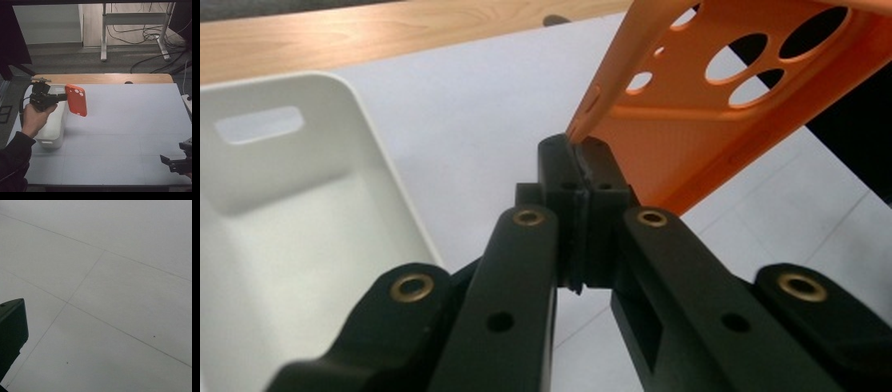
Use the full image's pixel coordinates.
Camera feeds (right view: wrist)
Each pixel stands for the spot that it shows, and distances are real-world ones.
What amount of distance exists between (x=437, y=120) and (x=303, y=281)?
0.165 metres

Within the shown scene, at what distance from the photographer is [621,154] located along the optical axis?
14.6 centimetres

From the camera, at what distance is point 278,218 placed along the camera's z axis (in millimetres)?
239

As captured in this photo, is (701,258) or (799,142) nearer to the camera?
(701,258)

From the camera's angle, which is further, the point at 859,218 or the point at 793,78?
the point at 859,218

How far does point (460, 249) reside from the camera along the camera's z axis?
271 mm

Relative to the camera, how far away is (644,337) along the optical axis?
0.242 feet

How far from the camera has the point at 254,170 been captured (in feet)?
0.728

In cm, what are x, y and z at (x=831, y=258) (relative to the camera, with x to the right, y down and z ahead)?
(32.6, 7.2, 40.2)

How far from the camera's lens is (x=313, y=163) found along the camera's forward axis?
0.245 meters

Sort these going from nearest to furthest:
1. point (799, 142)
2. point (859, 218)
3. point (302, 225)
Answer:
point (302, 225) → point (859, 218) → point (799, 142)

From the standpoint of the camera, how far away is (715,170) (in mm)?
166

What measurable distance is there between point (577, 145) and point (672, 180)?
0.247 feet

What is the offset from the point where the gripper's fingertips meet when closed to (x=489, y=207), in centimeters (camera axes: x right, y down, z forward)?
(-5.2, 1.3, 18.8)

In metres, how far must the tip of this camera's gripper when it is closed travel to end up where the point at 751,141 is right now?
0.095

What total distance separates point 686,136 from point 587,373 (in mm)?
194

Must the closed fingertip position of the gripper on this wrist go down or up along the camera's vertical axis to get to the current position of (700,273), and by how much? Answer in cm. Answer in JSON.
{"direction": "down", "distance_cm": 1.8}

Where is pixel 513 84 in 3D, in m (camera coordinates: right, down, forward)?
(-0.035, -0.117, 0.369)

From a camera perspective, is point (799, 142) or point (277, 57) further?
point (799, 142)

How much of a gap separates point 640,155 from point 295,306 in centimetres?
22.4

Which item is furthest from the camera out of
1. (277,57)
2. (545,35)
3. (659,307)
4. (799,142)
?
(799,142)

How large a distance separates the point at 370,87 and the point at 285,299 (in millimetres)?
187

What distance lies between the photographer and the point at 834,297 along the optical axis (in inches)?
2.38

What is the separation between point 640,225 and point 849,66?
0.325ft

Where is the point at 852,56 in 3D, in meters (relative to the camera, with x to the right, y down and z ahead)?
(0.098, -0.045, 0.113)

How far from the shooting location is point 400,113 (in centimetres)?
30.9

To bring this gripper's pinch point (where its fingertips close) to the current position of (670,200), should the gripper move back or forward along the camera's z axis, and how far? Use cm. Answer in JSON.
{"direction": "forward", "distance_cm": 7.5}
